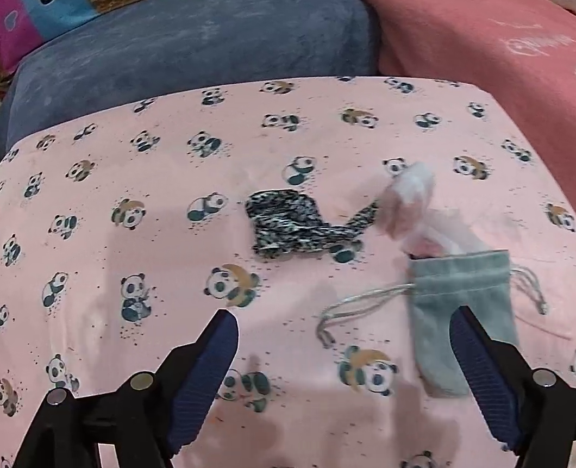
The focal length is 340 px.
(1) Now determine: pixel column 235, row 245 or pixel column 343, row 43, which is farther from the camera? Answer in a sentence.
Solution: Seen from the camera, of pixel column 235, row 245 and pixel column 343, row 43 the further one is pixel column 343, row 43.
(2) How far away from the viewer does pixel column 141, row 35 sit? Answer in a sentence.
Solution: From where the picture was taken, pixel column 141, row 35 is about 47.1 cm away.
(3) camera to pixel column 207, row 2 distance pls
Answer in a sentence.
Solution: Pixel column 207, row 2 lies at roughly 55.5 cm from the camera.
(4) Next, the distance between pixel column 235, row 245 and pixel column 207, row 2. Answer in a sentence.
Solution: The Euclidean distance from pixel column 235, row 245 to pixel column 207, row 2 measures 59.4 cm.
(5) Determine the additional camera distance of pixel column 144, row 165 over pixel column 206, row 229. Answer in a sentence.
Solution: The difference in camera distance, pixel column 144, row 165 minus pixel column 206, row 229, is 4.1 cm.
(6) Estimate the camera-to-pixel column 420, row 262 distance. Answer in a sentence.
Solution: Pixel column 420, row 262 is at a depth of 19.3 cm.
